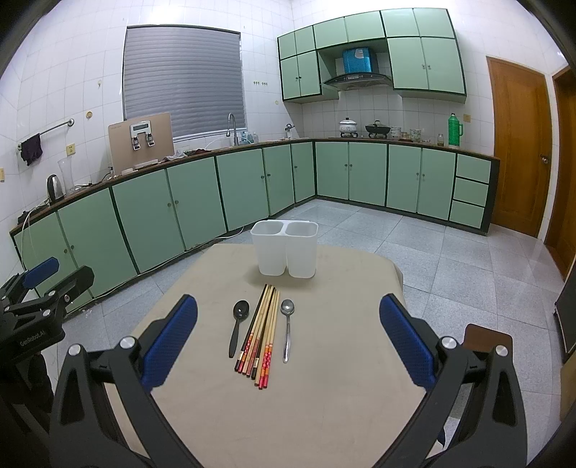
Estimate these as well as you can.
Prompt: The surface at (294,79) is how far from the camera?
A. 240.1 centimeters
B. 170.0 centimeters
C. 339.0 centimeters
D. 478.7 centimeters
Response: A

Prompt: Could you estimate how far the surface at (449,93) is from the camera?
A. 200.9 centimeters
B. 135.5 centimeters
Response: B

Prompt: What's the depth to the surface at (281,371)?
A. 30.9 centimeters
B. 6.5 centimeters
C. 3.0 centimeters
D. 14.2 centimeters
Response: A

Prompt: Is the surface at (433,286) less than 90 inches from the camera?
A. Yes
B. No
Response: A

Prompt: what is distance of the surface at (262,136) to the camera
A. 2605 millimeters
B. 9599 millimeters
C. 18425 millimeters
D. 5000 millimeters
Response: A

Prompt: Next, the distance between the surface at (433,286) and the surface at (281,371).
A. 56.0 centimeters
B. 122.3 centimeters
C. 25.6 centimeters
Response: B

